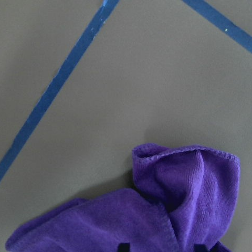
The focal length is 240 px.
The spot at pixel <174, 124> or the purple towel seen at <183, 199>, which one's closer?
the purple towel seen at <183, 199>
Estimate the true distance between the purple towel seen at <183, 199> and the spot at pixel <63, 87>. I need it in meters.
0.132 meters
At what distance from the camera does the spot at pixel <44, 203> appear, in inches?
8.9 inches
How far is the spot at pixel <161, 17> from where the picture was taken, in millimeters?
194 millimeters
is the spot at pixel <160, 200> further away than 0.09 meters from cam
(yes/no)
yes
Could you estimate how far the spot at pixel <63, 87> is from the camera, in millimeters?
208 millimeters
